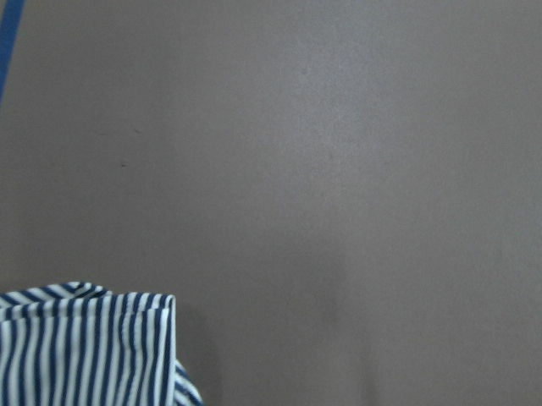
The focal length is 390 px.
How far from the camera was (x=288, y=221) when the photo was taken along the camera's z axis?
230mm

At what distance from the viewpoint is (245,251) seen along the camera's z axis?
223mm

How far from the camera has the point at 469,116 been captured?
25.9 cm

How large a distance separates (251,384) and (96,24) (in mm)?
238

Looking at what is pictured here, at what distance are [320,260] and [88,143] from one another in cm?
15.3

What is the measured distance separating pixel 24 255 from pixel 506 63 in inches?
12.92

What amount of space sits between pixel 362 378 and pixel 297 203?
4.07 inches

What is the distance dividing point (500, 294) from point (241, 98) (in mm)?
196

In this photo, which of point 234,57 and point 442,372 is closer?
point 442,372

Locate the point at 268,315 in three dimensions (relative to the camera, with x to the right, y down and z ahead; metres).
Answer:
(-0.002, 0.063, 0.216)

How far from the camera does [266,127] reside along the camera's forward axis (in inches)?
9.60

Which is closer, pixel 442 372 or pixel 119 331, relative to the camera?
pixel 119 331

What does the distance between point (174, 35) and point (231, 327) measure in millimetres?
185

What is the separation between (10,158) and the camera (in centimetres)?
22.4

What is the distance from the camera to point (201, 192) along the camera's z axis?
0.754 ft

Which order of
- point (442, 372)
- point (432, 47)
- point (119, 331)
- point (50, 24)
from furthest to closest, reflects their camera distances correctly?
point (432, 47) > point (50, 24) > point (442, 372) > point (119, 331)

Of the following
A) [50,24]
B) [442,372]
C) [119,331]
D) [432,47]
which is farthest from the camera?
[432,47]

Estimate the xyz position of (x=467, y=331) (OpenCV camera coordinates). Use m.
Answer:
(0.112, 0.075, 0.224)

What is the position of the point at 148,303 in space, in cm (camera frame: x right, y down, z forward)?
(-6.3, 5.2, 19.9)

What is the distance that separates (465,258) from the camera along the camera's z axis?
0.235 m

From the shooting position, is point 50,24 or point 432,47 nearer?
point 50,24

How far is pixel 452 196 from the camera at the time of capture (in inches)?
9.61

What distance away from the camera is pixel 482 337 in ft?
0.735
